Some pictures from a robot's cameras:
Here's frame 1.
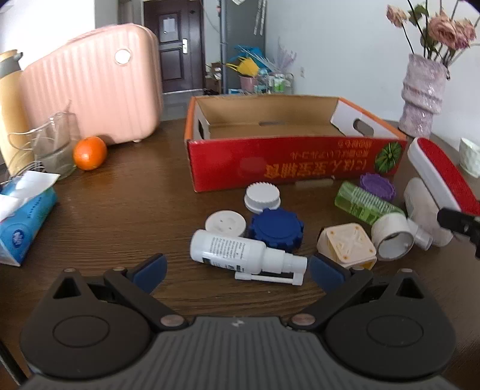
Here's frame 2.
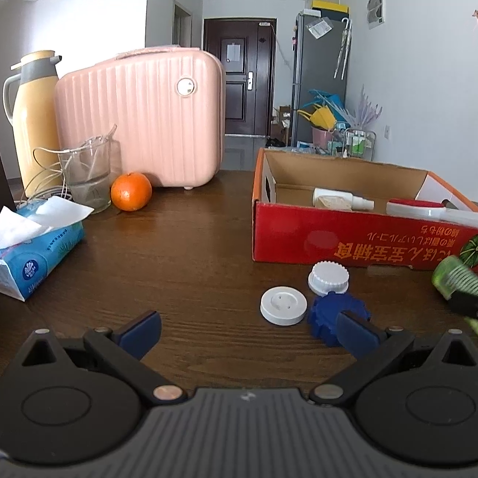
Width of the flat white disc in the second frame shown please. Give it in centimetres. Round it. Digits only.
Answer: 4
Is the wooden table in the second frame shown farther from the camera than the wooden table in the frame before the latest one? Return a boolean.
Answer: true
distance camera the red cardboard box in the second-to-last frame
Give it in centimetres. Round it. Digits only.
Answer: 26
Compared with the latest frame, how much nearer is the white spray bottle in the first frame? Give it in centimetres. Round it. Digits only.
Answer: 19
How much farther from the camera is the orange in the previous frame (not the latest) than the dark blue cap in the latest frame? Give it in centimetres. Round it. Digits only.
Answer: 9
